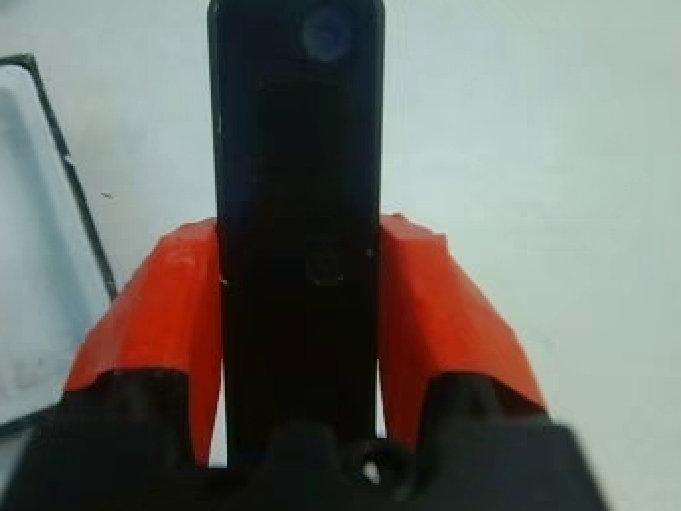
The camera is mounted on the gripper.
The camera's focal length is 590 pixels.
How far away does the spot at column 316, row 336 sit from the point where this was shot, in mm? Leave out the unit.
110
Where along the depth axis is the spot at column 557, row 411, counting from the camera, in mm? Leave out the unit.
210
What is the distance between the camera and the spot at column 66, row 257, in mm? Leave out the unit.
175
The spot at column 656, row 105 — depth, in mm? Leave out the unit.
274
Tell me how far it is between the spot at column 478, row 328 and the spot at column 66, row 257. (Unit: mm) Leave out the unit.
138
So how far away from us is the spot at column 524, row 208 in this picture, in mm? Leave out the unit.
235
